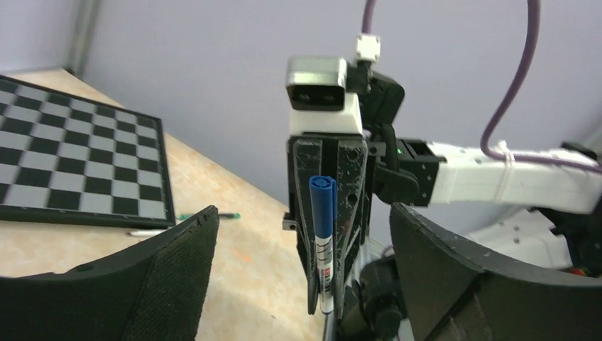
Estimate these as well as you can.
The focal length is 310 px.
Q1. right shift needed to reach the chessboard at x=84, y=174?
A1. No.

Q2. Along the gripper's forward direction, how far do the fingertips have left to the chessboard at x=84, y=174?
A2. About 20.1 centimeters along the axis.

